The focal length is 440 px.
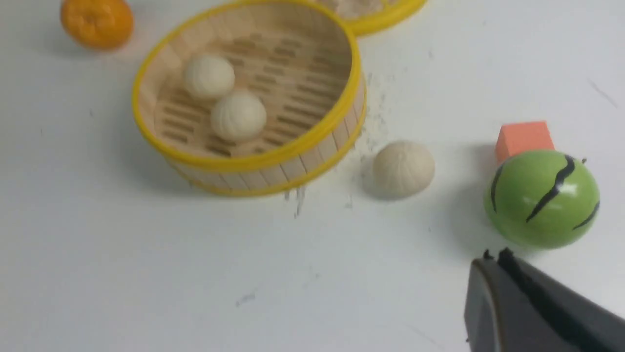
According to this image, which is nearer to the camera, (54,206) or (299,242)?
(299,242)

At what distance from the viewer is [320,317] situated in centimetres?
35.2

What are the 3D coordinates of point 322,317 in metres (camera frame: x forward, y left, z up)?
(0.352, -0.001, -0.106)

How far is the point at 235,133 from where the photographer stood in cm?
39.4

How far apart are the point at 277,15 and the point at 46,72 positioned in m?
0.357

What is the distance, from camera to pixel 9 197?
1.674ft

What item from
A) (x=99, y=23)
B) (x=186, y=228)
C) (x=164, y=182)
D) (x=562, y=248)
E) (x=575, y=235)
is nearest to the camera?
(x=575, y=235)

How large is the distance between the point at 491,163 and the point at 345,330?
18.7 cm

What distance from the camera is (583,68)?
1.336 ft

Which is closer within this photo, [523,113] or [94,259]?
[523,113]

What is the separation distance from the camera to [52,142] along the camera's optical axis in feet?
1.768

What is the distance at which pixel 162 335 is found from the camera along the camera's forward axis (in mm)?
378

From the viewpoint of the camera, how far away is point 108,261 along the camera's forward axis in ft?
1.407

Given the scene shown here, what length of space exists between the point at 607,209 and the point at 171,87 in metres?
0.412

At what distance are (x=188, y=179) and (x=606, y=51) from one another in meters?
0.414

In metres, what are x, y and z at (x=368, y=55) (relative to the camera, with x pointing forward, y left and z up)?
(0.474, -0.050, 0.137)

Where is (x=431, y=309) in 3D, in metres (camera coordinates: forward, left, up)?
(0.336, -0.083, -0.095)

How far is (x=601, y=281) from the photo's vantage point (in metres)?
0.320

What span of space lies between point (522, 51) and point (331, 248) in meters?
0.267

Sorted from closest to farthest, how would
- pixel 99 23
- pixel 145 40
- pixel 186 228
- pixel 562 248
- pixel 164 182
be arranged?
pixel 562 248 < pixel 186 228 < pixel 164 182 < pixel 99 23 < pixel 145 40

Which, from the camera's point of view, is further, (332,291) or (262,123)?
(262,123)

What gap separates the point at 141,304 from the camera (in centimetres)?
39.7

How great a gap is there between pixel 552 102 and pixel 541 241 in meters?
0.159
